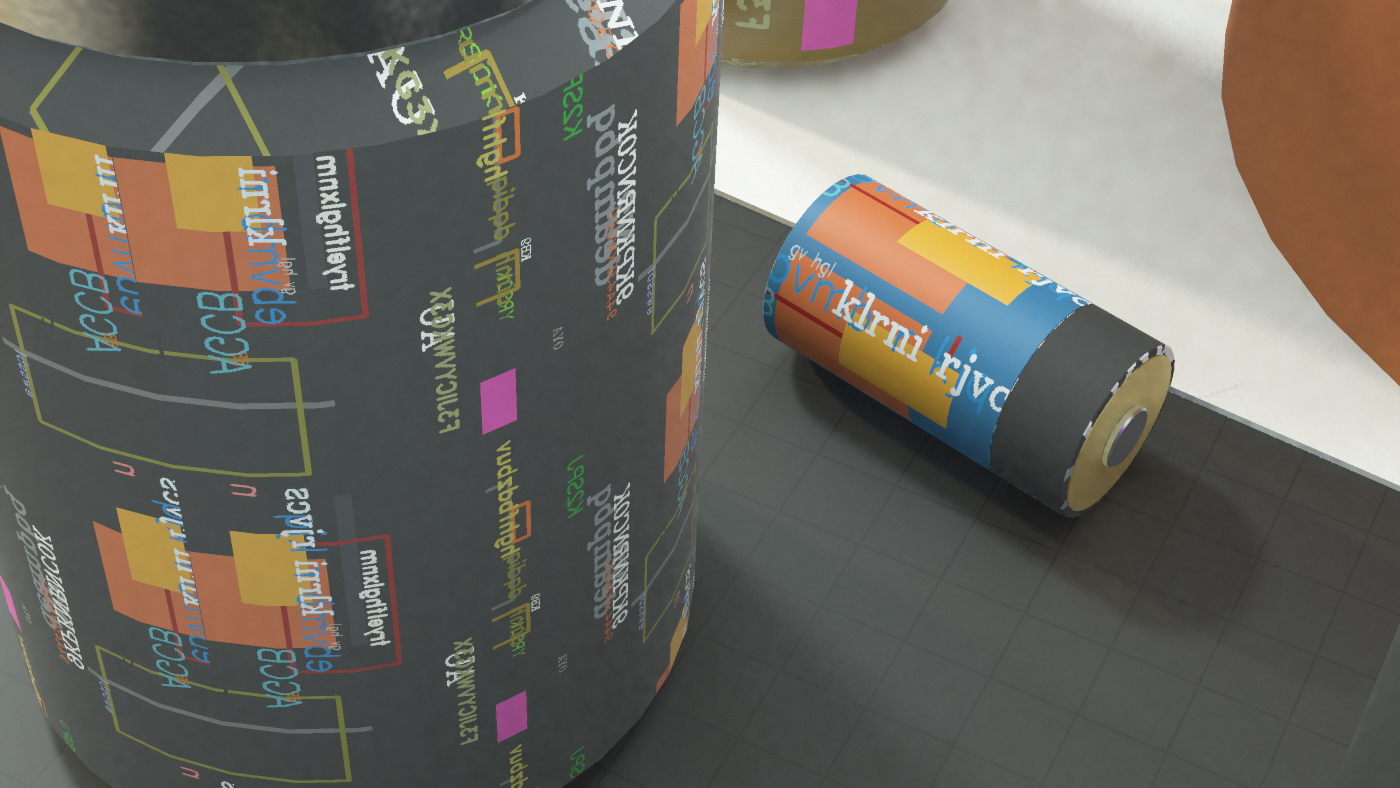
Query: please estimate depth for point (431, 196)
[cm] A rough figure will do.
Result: ~20 cm
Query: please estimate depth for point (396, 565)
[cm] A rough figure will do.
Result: ~23 cm
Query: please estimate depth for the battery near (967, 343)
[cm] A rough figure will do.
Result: ~30 cm
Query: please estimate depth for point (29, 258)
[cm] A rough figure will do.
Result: ~20 cm
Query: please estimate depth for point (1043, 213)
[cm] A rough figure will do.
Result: ~35 cm
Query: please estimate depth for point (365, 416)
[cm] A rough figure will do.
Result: ~21 cm
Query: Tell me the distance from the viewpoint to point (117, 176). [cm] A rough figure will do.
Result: ~19 cm
